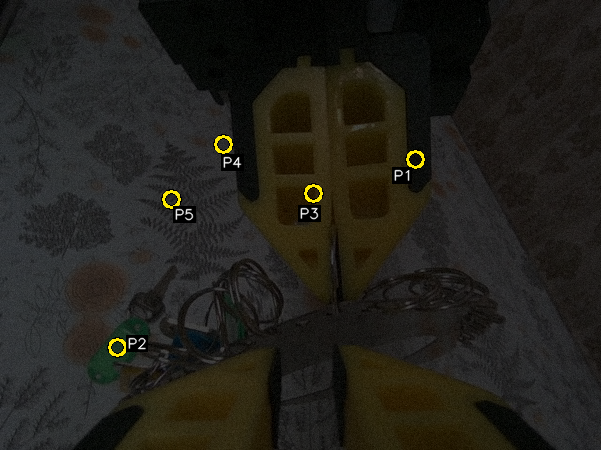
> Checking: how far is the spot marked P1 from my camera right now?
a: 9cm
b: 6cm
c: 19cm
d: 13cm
a
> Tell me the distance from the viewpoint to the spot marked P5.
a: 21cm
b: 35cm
b
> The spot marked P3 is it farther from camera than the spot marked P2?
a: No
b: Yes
a
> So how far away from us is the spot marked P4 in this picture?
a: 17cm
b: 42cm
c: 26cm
b
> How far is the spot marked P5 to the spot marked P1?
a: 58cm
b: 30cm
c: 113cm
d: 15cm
b
